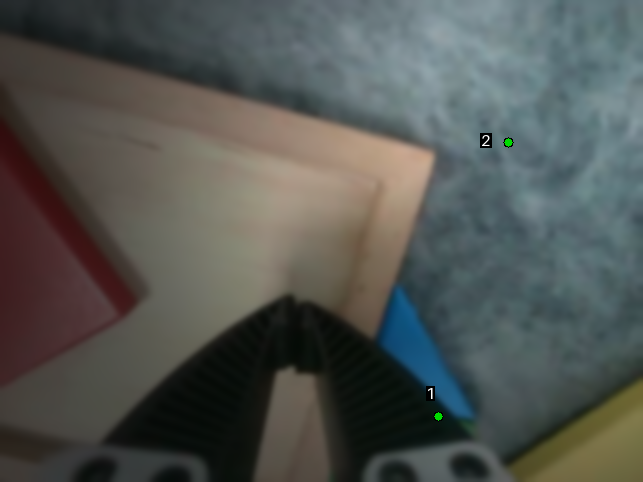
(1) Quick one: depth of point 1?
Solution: Approx. 3.3 inches
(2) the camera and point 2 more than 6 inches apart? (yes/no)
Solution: No
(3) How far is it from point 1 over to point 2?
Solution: Approx. 2.6 inches
